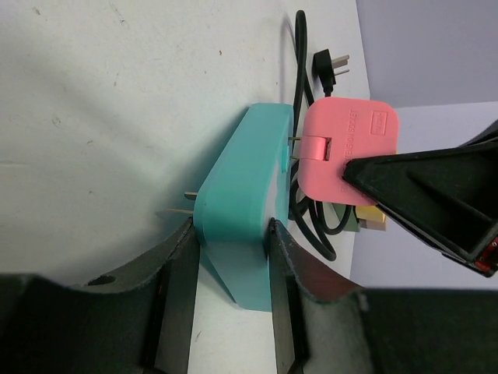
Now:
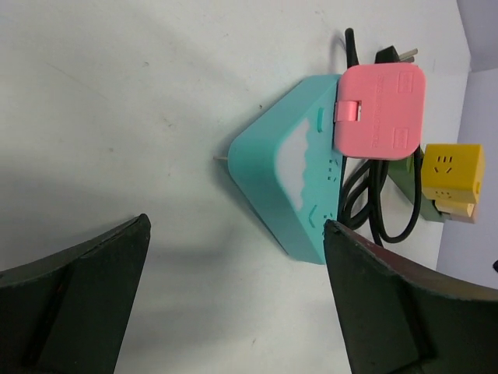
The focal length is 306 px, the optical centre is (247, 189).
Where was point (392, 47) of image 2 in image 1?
[327, 50]
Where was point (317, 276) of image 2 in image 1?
hidden
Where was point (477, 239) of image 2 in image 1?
[379, 252]
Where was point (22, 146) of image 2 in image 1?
out of view
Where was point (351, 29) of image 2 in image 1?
[302, 12]
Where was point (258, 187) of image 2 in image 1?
moved
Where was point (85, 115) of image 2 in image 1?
out of view
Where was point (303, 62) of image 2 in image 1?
[259, 29]
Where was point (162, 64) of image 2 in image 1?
out of view
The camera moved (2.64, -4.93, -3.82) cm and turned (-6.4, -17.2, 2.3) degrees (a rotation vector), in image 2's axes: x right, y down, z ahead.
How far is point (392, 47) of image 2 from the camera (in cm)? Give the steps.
Match in image 1: (327, 50)
Lens distortion: small
Corrected for the turn = (327, 50) rotated by (6.4, 17.2, -2.3) degrees = (439, -24)
Disparity in y = -24 - 47 = -71 px
Pixels from centre = -24 - 189 = -213 px
Depth = (focal length * move down - pixels from centre * move ahead) / disparity = (306 * (-4.93) - (-213) * (-3.82)) / (-71) = (-1508.58 - 813.66) / (-71) = -2322.24 / (-71) = 32.7 cm
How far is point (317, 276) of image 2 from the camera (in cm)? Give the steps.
Match in image 1: hidden, so can't triangulate
Depth by eye ≈ 29.5 cm
